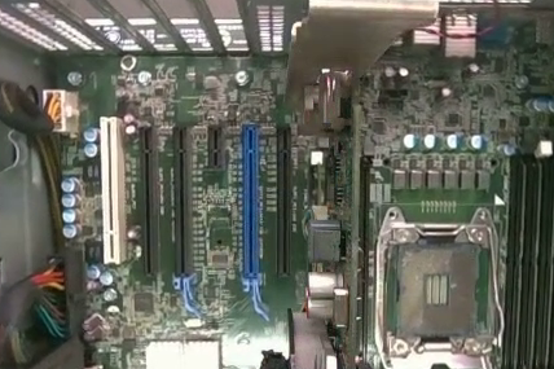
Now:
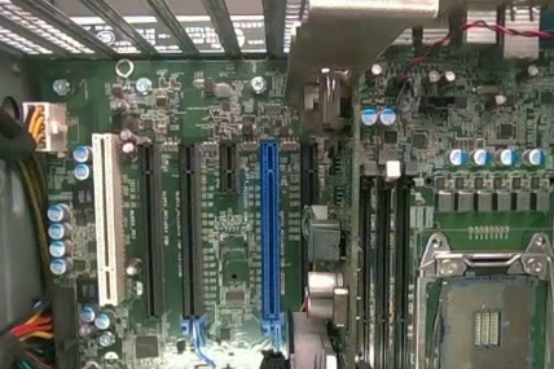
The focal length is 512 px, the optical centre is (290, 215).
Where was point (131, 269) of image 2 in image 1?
[131, 234]
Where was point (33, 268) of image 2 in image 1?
[48, 230]
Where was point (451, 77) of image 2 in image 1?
[404, 72]
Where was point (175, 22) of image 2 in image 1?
[170, 25]
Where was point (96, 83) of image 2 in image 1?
[104, 75]
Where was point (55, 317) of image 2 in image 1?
[66, 273]
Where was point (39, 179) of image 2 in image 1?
[54, 156]
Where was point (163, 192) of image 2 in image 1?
[160, 168]
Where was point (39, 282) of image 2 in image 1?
[53, 244]
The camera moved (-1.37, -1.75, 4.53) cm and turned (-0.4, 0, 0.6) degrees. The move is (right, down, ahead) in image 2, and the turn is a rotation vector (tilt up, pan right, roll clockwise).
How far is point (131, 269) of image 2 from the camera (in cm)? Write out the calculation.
Match in image 1: (131, 234)
Lens distortion: small
Corrected for the turn = (131, 234) rotated by (0.4, 0, -0.6) degrees = (131, 232)
Shift in y = 232 - 269 = -37 px
Pixels from centre = 232 - 215 = 17 px
Depth = (focal length * move down - pixels from centre * move ahead) / shift = (512 * (-1.75) - 17 * 4.53) / (-37) = (-896 - 77.01) / (-37) = -973.01 / (-37) = 26.3 cm
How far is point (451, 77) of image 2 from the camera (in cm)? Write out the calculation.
Match in image 1: (404, 72)
Lens distortion: small
Corrected for the turn = (404, 72) rotated by (0.4, 0, -0.6) degrees = (403, 67)
Shift in x = 403 - 451 = -48 px
Pixels from centre = 403 - 290 = 113 px
Depth = (focal length * move right - pixels from centre * move ahead) / shift = (512 * (-1.37) - 113 * 4.53) / (-48) = (-701.44 - 511.89) / (-48) = -1213.33 / (-48) = 25.3 cm
